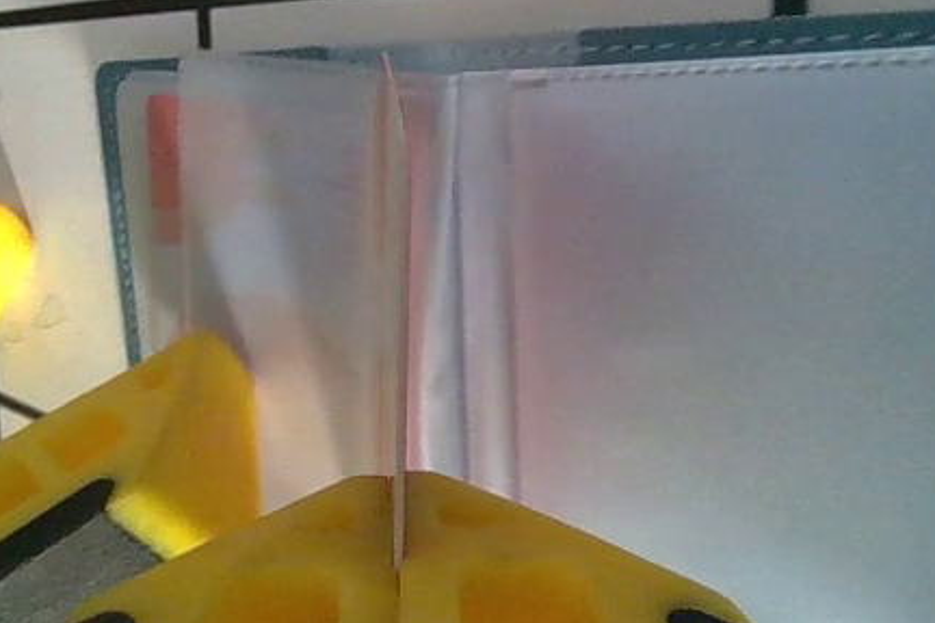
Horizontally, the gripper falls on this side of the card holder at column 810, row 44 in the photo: left
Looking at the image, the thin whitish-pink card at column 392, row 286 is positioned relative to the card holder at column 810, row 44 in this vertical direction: down.
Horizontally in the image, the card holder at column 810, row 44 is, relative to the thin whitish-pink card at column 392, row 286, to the right.
